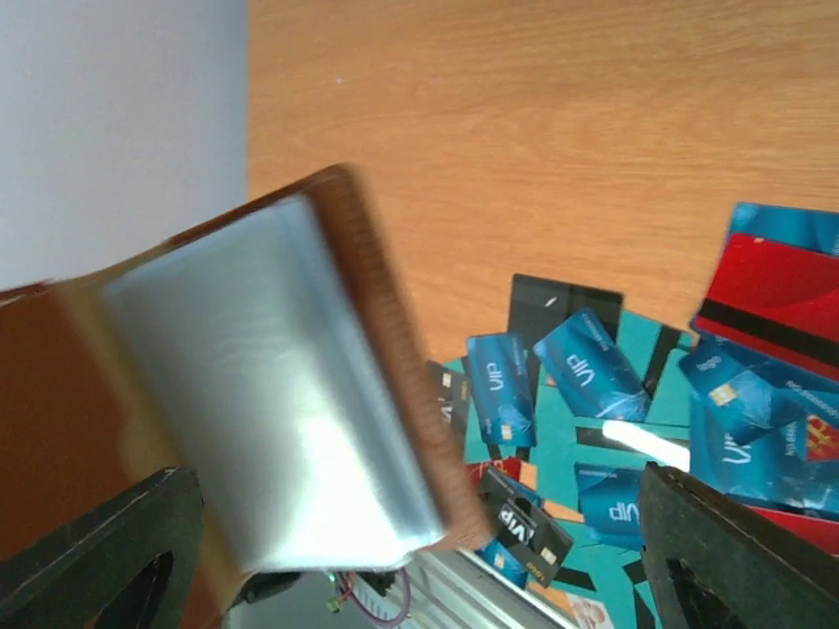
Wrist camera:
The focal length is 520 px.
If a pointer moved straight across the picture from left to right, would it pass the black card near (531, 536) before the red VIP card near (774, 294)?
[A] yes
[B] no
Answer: [A]
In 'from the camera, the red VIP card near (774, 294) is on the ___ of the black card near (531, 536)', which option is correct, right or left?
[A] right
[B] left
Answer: [A]
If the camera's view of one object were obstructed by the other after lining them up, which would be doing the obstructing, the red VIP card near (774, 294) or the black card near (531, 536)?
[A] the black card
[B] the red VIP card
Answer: [B]
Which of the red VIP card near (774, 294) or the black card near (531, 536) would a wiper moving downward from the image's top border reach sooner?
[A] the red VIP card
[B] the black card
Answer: [A]
